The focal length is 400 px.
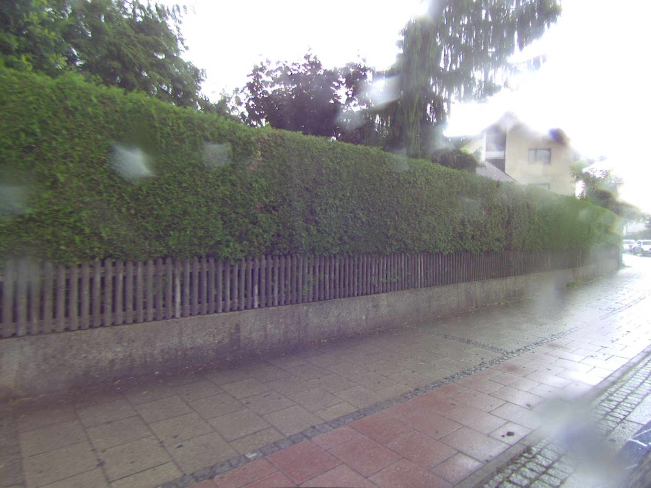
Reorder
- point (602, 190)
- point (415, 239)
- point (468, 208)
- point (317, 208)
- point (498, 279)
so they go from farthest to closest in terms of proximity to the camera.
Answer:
point (602, 190)
point (498, 279)
point (468, 208)
point (415, 239)
point (317, 208)

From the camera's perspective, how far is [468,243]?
7.48 metres

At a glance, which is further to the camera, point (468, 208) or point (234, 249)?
point (468, 208)

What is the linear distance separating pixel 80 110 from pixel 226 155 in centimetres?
136

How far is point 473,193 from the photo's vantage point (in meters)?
7.54

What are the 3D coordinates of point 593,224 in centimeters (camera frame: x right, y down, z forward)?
(892, -63, 1364)

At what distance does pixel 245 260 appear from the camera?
444 cm

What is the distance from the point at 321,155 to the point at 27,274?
329 cm

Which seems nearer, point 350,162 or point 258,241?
point 258,241

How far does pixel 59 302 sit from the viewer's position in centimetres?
334

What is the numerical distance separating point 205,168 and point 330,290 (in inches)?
87.9

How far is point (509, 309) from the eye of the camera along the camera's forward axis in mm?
7585

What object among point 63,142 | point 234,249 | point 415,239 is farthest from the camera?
point 415,239

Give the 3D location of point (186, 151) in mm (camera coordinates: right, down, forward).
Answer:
(-1371, -870, 3932)

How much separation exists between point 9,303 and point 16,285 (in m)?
0.15

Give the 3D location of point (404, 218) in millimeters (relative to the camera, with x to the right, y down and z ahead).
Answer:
(1197, -379, 6149)

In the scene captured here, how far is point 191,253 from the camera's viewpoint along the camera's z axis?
4026 mm

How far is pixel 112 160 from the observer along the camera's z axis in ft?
11.5

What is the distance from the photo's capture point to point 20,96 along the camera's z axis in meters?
3.10

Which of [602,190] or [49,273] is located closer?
[49,273]

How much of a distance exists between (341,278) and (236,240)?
2.02m

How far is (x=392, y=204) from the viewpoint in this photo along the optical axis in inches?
234

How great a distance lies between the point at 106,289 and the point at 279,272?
185 centimetres
